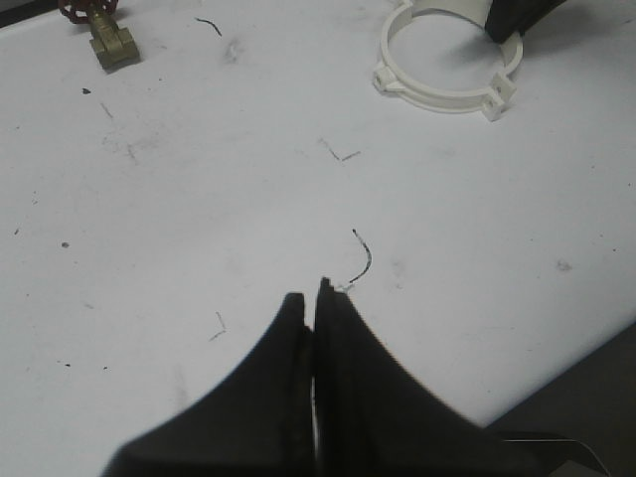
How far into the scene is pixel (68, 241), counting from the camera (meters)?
0.35 m.
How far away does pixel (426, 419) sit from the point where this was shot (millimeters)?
70 mm.
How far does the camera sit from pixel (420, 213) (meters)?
0.36 m.
